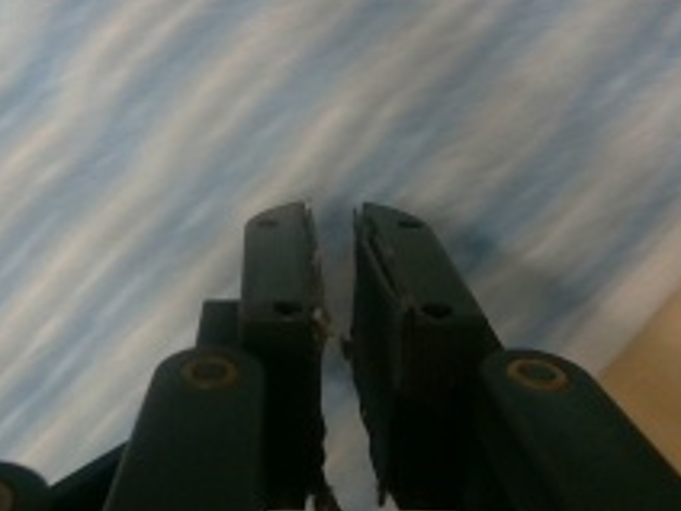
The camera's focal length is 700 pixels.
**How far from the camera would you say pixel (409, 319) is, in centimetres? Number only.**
7.7

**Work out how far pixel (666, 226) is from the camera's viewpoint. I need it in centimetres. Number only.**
11.9

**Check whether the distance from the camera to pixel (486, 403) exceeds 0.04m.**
Yes.

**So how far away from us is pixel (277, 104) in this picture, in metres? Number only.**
0.123

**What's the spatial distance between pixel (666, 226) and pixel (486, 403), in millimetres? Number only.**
63

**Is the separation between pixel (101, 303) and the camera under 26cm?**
Yes.

